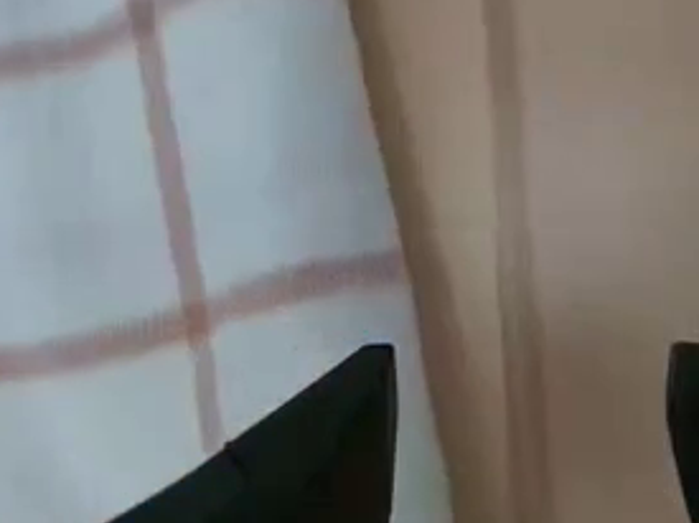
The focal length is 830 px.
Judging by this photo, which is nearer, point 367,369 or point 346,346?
point 367,369

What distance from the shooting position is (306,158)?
0.164m

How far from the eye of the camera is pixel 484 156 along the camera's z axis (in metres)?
0.154

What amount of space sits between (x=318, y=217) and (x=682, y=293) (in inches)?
2.76

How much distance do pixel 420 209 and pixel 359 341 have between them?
28mm

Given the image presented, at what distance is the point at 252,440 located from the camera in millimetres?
78

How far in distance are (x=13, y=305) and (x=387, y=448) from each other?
0.440 ft

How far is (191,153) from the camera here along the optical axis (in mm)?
174

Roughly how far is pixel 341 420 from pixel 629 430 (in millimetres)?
80

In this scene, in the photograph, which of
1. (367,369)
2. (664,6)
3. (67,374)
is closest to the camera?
(367,369)

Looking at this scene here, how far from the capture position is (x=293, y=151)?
0.165 meters

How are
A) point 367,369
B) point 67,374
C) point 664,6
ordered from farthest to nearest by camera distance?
point 67,374 → point 664,6 → point 367,369

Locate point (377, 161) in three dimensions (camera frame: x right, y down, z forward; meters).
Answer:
(0.006, -0.020, 0.162)

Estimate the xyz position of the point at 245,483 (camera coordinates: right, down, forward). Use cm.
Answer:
(-0.8, 1.8, 6.9)

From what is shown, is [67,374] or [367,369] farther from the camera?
[67,374]

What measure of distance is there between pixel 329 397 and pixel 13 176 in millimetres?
139

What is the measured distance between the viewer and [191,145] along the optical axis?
6.84 inches

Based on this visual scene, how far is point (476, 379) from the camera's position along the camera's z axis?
0.154 metres

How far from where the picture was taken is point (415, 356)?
157mm

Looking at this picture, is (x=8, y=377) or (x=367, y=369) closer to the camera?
(x=367, y=369)

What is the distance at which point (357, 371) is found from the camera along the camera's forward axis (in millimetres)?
96

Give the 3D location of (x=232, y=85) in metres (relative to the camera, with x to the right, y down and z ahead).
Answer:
(-0.023, -0.035, 0.169)
